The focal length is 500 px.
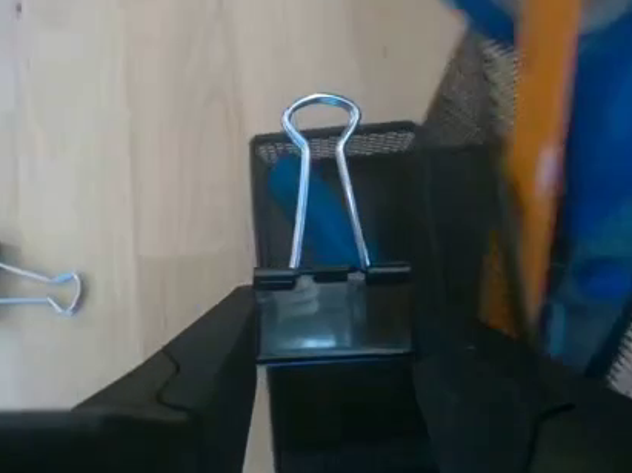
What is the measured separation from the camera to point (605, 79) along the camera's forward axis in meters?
0.086

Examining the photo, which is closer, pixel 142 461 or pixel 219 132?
pixel 142 461

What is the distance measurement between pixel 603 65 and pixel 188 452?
0.288 ft

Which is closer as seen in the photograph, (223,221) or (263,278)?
(263,278)

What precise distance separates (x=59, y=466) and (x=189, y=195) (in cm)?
16.3

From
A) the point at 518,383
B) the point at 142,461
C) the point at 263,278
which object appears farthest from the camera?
the point at 263,278

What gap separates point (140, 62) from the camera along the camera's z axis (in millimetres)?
198

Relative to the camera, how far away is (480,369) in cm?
7.4

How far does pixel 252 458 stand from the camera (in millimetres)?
175

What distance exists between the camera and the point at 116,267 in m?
0.187

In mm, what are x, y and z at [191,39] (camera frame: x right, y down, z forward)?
(-51, -80, 199)

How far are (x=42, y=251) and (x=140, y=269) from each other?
0.133 feet

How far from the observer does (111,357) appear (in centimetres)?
18.2

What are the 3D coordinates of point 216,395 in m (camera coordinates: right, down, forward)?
(-0.013, 0.021, 0.064)

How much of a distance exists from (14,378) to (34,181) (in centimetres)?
7.6

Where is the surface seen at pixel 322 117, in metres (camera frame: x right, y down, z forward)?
(0.002, -0.047, 0.195)

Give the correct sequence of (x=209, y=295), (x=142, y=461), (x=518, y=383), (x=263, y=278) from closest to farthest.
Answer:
(x=142, y=461) < (x=518, y=383) < (x=263, y=278) < (x=209, y=295)

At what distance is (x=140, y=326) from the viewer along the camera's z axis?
0.183m

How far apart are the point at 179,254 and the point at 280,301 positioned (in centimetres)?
9.8

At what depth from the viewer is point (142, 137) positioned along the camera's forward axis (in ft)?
0.636

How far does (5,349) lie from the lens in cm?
18.3
